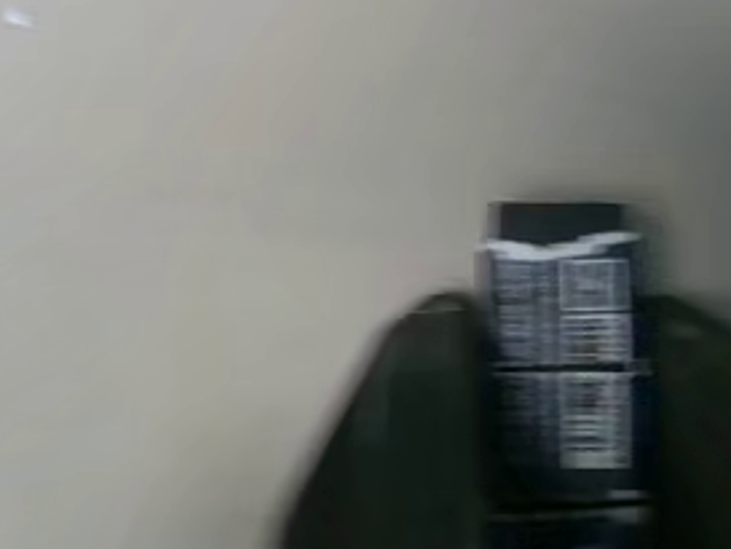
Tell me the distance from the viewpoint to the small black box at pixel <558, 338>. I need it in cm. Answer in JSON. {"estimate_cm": 10.5}
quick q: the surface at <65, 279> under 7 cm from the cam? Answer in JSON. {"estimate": false}
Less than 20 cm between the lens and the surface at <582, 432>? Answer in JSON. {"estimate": true}
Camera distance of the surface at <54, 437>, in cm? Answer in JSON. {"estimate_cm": 12.5}
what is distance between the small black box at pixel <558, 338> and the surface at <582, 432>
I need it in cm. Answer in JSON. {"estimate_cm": 1.0}
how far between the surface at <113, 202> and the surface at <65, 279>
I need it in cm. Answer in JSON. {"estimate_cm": 1.0}
